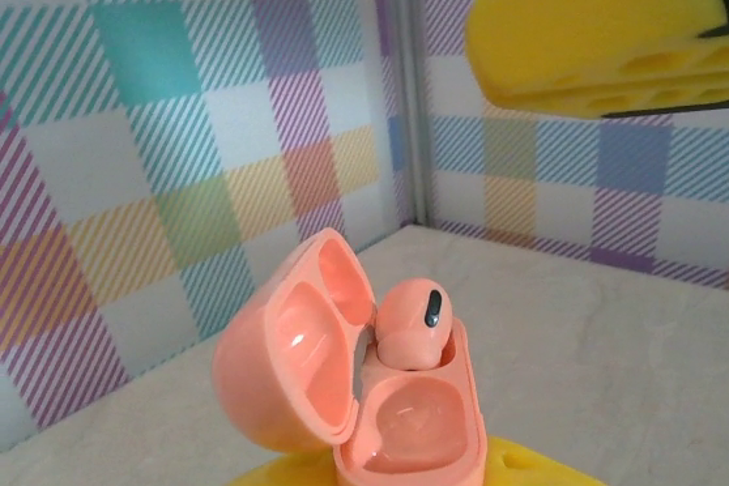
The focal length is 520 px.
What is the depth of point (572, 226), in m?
0.750
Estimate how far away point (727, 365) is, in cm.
46.5
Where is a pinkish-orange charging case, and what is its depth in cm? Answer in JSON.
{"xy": [410, 443], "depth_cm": 7.3}
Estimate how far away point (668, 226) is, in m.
0.667
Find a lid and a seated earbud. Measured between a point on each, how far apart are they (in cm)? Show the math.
Lid: pixel (282, 365), depth ≈ 6.0 cm
Seated earbud: pixel (413, 325), depth ≈ 9.2 cm
Gap in the image plane ≈ 1.6 cm
Depth gap = 9.2 − 6.0 = 3.2 cm
Distance = √(gap in the image plane² + depth gap²) = √(1.6² + 3.2²) = 3.6 cm
